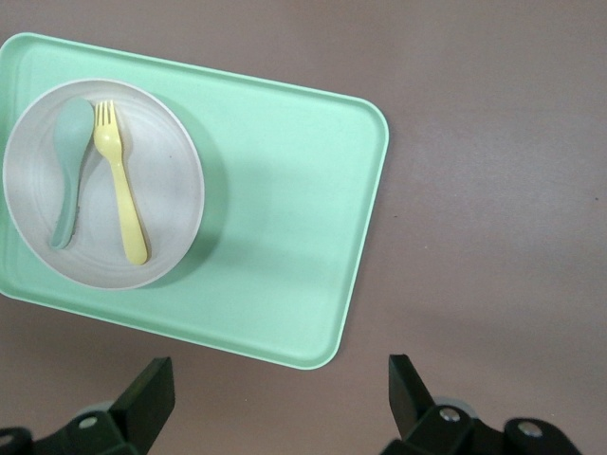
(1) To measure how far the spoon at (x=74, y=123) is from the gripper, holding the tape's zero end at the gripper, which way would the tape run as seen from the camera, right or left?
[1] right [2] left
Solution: 2
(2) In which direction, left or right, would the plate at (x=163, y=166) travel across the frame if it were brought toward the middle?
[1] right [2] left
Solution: 1
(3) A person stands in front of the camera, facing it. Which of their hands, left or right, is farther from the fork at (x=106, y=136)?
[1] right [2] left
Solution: 2
